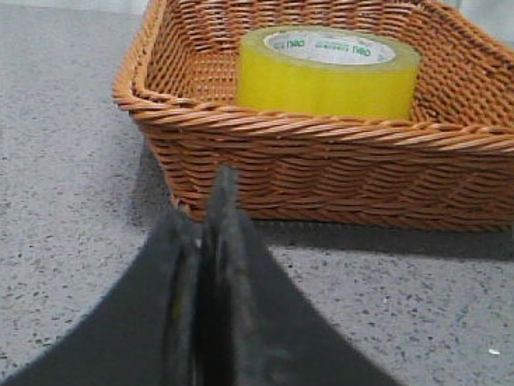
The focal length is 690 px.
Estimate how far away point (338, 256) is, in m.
0.320
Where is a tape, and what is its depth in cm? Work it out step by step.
Pixel: (297, 68)
Edges: (238, 64), (414, 78)
Apparent size = √((414 - 238)² + (78 - 64)²) = 177 px
Real size ≈ 10.4 cm
Distance from the camera = focal length × real size / apparent size = 690 × 10.4 / 177 = 40.5 cm
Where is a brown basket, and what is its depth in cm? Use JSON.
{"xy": [499, 135], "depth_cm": 30.0}
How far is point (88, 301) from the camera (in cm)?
27.5
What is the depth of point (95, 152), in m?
0.412
